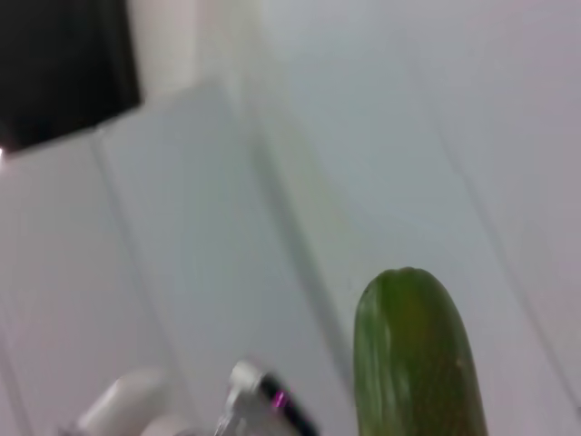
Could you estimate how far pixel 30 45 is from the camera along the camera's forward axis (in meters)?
3.572

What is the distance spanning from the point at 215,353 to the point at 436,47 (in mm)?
923

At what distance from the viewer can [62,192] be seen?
1303 millimetres

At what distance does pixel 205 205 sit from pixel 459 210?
2.621ft

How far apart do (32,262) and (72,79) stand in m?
2.736

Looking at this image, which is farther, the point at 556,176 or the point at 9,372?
the point at 9,372

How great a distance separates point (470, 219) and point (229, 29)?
78.8 cm

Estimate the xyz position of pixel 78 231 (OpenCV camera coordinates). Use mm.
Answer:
(-510, 27, 1297)

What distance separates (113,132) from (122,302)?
0.402 meters

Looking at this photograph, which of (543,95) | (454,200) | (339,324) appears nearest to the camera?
(543,95)

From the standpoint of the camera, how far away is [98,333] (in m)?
1.276

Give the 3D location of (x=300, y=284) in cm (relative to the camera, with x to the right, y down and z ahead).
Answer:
(1.0, 15.1, 127.4)

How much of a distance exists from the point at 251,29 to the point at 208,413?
83.7 centimetres

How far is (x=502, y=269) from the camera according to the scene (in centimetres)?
56.7

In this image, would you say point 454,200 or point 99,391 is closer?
point 454,200

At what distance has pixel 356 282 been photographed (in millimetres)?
985

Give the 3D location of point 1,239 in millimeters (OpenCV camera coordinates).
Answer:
(-682, 46, 1284)

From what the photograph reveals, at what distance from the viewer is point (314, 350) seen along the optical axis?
1257 mm

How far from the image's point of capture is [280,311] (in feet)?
4.161

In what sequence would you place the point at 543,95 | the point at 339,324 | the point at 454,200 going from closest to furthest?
the point at 543,95 → the point at 454,200 → the point at 339,324

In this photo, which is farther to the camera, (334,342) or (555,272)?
(334,342)

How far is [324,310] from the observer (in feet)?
4.128

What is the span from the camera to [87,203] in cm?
130.2
